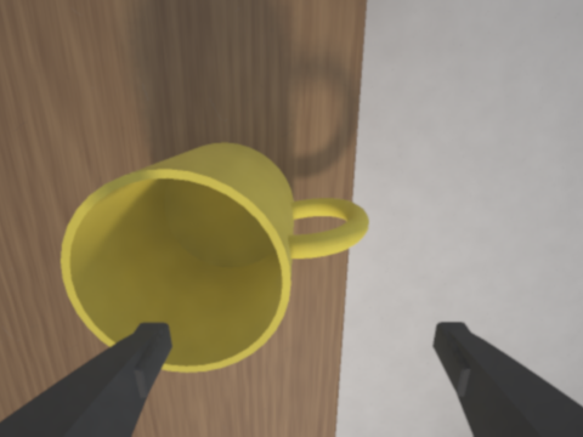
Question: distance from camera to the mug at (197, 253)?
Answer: roughly 8.5 in

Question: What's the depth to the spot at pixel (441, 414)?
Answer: roughly 43.2 in

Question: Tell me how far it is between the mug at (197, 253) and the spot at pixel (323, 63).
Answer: roughly 5.4 in

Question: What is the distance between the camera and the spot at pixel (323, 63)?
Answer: roughly 7.2 in

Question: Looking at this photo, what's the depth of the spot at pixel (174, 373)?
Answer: roughly 9.9 in

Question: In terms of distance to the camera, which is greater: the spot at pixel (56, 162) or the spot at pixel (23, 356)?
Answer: the spot at pixel (23, 356)

